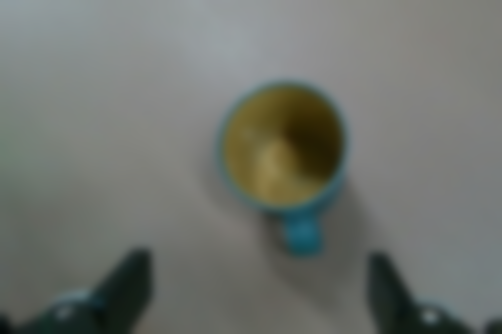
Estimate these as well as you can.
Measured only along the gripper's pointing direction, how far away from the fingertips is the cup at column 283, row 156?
Around 157mm to go.

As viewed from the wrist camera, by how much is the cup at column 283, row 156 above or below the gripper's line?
Approximately 29mm up.

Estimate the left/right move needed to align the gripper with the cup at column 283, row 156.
Looks like 10mm to the right.

